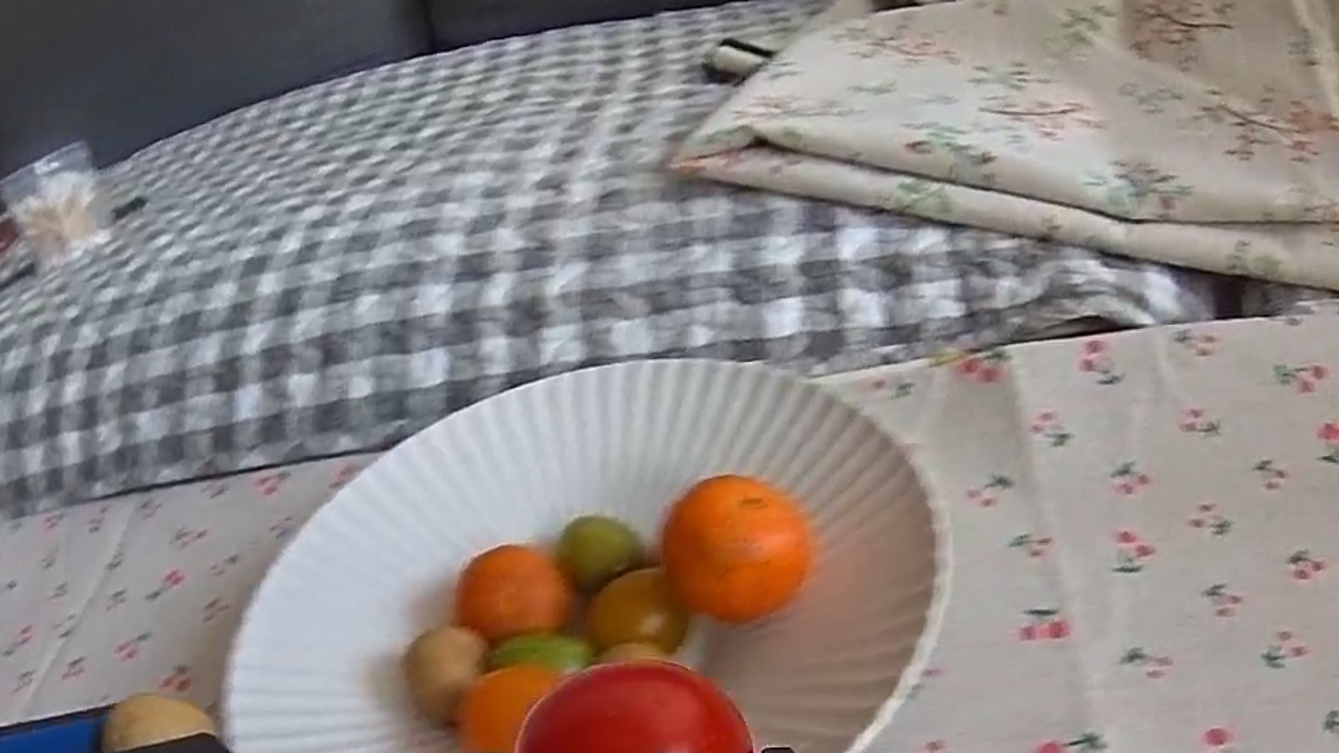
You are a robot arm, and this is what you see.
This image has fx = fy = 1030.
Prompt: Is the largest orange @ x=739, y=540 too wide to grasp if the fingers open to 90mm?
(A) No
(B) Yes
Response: A

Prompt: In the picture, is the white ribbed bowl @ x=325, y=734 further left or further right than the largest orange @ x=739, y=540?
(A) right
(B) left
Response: B

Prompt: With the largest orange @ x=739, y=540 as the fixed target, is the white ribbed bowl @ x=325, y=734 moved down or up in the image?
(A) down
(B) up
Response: B

